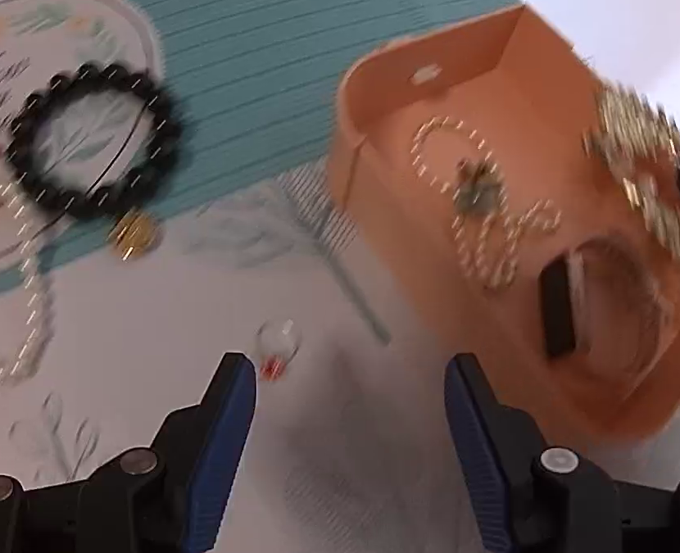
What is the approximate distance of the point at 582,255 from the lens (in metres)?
0.199

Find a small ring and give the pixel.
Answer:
[279,346]

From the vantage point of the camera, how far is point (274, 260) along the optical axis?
0.199m

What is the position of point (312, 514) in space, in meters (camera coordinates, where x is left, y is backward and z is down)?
(0.010, -0.164, 0.084)

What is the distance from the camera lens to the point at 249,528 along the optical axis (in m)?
0.159

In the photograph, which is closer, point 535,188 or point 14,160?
point 14,160

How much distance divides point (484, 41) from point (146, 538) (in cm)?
24.3

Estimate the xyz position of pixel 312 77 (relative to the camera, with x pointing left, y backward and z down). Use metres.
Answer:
(0.014, -0.239, -0.100)

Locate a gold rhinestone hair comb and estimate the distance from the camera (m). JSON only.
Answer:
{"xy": [646, 184], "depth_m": 0.148}

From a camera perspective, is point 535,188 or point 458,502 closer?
point 458,502

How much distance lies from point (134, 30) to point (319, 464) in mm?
240

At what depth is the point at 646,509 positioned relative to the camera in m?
0.067

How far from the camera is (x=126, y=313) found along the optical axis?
183 millimetres

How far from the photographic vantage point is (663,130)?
0.146 m

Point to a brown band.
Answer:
(610, 278)

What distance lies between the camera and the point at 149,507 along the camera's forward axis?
73 millimetres

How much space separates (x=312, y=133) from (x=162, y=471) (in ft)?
0.588

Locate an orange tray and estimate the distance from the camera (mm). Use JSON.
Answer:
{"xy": [439, 61], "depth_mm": 214}

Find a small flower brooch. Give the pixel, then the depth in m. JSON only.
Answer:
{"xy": [474, 197], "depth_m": 0.208}

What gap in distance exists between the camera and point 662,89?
1.203ft

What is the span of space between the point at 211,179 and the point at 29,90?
4.84 inches

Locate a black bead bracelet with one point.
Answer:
(95,147)

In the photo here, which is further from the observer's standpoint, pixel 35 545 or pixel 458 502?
pixel 458 502
